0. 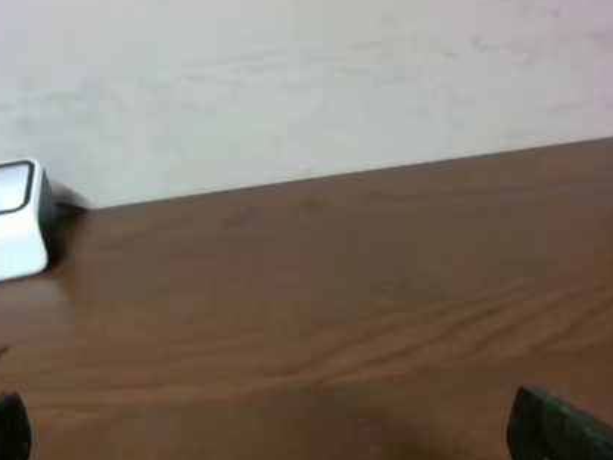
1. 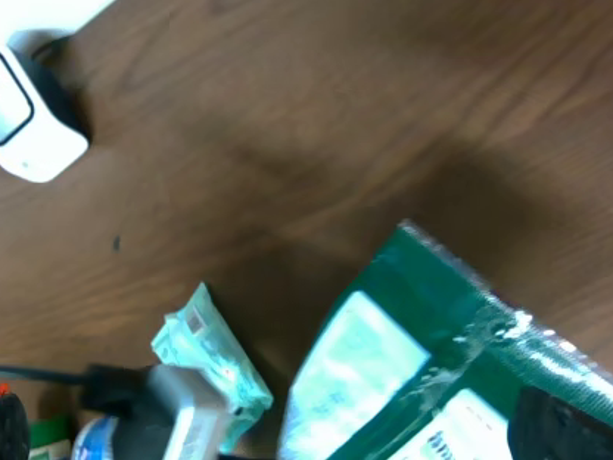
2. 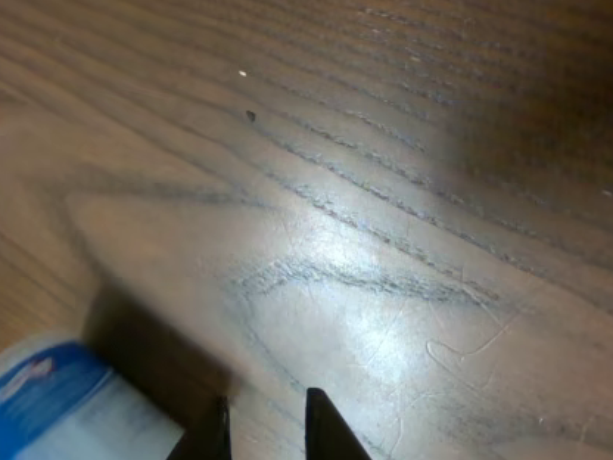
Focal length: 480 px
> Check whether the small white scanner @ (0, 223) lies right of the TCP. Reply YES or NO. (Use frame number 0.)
NO
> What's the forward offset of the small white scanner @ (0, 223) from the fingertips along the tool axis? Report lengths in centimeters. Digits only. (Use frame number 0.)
36.0
